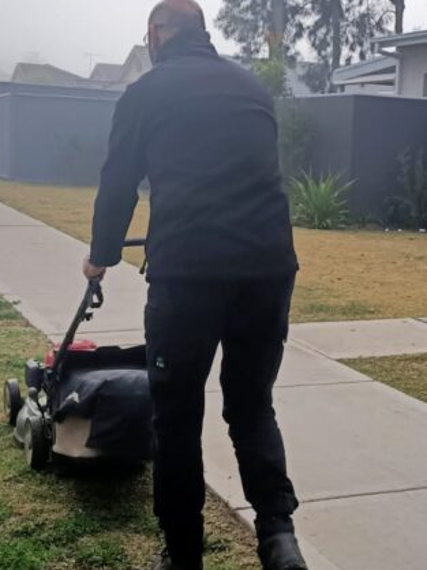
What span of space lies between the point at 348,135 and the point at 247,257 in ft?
43.5

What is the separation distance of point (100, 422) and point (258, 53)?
1338 inches

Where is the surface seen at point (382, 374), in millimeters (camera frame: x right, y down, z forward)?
(1014, 532, 6320)

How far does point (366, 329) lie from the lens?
25.1ft

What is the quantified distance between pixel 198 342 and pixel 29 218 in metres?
12.9

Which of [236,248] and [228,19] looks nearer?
[236,248]

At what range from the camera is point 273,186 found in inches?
125

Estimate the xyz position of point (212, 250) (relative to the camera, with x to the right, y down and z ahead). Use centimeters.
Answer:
(0, -10, 301)

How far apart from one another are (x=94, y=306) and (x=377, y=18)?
3449 cm

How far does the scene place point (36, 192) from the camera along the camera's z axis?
2217 centimetres

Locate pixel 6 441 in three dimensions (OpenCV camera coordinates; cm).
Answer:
(-94, 71, 484)

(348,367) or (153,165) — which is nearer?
(153,165)

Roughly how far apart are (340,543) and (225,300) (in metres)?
1.21

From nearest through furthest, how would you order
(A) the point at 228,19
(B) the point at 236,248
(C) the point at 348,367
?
(B) the point at 236,248 < (C) the point at 348,367 < (A) the point at 228,19

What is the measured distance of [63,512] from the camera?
4.03 m

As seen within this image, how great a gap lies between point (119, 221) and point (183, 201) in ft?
1.39

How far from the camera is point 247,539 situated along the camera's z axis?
3836 mm

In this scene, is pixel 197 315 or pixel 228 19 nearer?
pixel 197 315

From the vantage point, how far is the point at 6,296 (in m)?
8.67

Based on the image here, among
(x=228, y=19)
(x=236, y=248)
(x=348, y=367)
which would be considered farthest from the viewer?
(x=228, y=19)

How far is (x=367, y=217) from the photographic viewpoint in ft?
52.3

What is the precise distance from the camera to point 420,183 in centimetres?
1577

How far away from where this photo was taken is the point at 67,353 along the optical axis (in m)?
4.24
